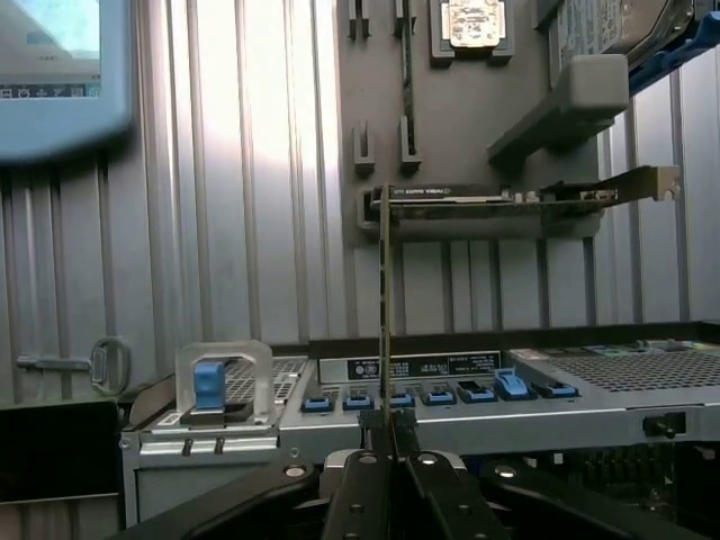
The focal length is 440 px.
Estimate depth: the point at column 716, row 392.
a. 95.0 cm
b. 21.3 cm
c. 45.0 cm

b.

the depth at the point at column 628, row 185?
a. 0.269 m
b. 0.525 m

a.

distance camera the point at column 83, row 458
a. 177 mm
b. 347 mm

b.

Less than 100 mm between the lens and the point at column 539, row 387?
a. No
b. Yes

a.

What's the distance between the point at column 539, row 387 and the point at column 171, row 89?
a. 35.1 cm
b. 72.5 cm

a.

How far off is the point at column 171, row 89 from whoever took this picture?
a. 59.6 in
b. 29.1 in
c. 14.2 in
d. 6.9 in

c.

